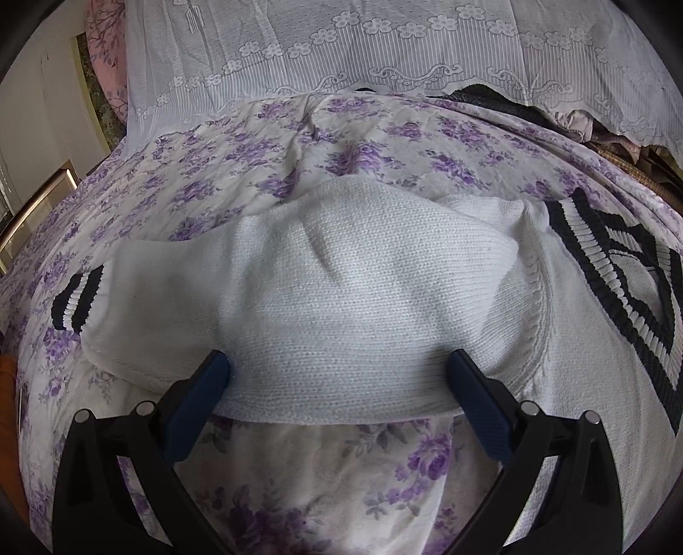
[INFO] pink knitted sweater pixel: Not in this picture
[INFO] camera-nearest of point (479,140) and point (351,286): Point (351,286)
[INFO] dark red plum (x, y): No dark red plum in view
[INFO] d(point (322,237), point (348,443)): 91 mm
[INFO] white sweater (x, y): (342,290)
